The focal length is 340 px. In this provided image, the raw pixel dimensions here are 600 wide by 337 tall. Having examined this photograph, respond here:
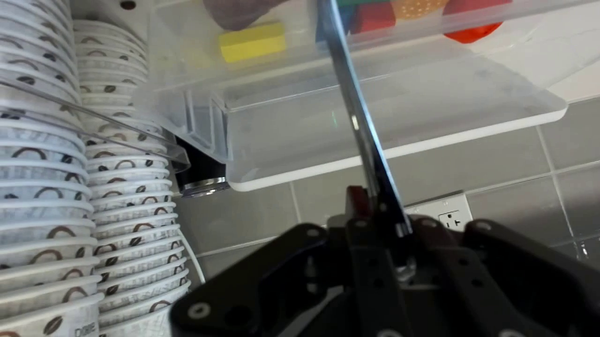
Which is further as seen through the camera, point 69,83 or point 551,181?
point 551,181

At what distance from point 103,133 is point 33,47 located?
78 mm

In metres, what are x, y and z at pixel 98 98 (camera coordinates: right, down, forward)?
(-0.149, -0.052, 0.252)

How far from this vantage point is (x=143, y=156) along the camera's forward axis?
0.27m

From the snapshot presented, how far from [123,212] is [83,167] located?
54 millimetres

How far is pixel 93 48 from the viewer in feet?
0.84

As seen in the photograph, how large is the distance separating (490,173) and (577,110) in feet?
0.54

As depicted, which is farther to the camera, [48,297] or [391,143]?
[391,143]

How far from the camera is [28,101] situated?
169 mm

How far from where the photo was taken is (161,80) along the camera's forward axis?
0.538 feet

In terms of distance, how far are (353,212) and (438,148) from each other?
0.45 meters

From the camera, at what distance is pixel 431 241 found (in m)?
0.12

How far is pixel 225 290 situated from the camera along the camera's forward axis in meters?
0.09

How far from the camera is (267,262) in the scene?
10.4 cm

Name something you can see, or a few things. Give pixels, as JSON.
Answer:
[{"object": "spatula", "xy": [355, 105]}]

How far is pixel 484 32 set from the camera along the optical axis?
1.039ft

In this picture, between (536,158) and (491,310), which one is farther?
(536,158)

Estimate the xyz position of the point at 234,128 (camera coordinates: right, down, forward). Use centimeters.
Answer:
(-7.5, -4.5, 37.6)
